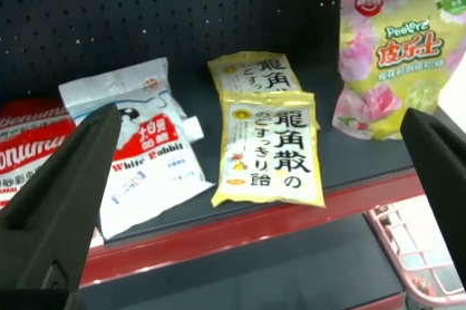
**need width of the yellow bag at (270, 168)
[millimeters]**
Around 120 millimeters

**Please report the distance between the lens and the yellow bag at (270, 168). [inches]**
Around 17.7 inches

